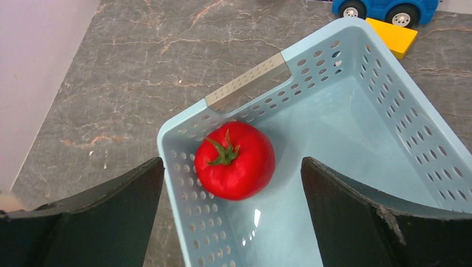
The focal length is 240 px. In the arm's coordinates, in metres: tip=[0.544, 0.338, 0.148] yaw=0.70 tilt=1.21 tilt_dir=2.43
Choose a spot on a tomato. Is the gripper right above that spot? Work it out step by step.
Tomato: pixel (235, 155)
Going straight down, the gripper lands at: (270, 176)
Offset right in the image ~ -0.025 m
Offset up in the image ~ 0.017 m
Image right, in the arm's axes = (cos(yaw), sin(yaw)) = (cos(0.70), sin(0.70)) = (0.765, 0.644)
Image up, in the arm's axes = (-sin(yaw), cos(yaw)) = (-0.644, 0.765)
Move = offset right * image right + offset up * image up = -0.025 * (0.765, 0.644) + 0.017 * (-0.644, 0.765) = (-0.030, -0.003) m
Goal = tip + move = (0.544, 0.338) + (-0.030, -0.003) = (0.514, 0.335) m
Distance to move = sqrt((-0.030)**2 + (-0.003)**2) = 0.030 m
Lined up (within 0.02 m)? 0.030 >= 0.02, so no
